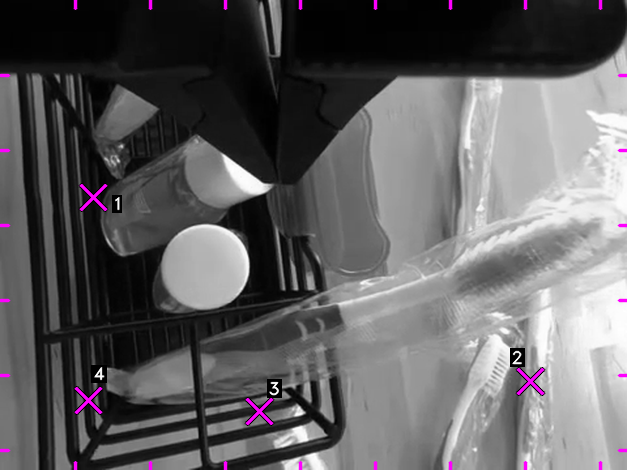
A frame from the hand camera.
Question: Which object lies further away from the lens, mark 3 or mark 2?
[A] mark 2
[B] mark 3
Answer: A

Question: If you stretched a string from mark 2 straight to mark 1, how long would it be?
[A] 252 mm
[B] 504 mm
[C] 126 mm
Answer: A

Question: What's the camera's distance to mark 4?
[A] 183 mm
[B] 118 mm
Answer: A

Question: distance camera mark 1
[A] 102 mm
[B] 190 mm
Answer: B

